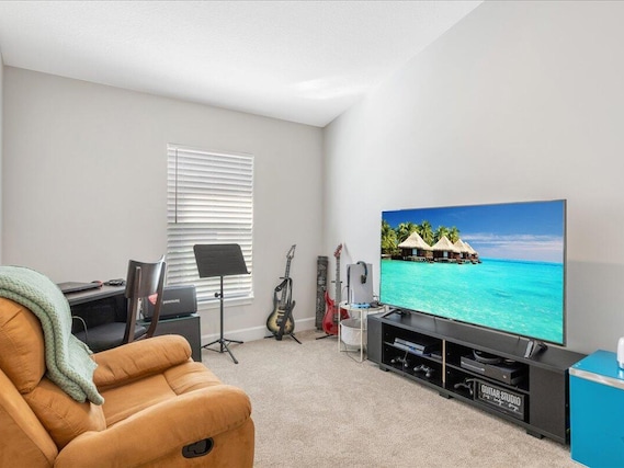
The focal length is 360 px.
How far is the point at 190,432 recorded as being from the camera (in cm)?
121

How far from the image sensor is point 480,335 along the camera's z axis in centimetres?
261

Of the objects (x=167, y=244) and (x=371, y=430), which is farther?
(x=167, y=244)

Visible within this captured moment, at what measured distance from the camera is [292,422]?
2.30 metres

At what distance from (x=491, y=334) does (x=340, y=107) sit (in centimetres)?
289

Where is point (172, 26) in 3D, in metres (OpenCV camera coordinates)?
(-1.02, -1.52, 2.64)

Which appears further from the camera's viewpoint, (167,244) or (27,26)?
(167,244)

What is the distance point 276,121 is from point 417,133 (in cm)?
178

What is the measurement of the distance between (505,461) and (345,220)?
280 centimetres

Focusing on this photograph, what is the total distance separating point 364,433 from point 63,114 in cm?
356

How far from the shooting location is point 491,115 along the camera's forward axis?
9.02 ft

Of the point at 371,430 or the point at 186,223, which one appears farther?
the point at 186,223

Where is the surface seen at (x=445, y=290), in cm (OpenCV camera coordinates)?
(103, 44, 275)

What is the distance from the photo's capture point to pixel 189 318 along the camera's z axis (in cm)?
339

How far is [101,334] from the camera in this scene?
2434 millimetres

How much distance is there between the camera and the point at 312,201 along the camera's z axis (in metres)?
4.59

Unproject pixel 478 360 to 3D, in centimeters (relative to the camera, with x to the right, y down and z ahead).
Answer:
(113, 86, 243)

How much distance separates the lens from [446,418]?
2.33 m

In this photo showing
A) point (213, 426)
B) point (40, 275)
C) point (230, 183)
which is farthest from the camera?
point (230, 183)

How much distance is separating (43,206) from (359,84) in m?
3.16

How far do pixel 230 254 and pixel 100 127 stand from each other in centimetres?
169

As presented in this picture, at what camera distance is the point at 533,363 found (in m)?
2.11

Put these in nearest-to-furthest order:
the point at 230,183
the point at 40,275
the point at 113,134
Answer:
the point at 40,275 → the point at 113,134 → the point at 230,183
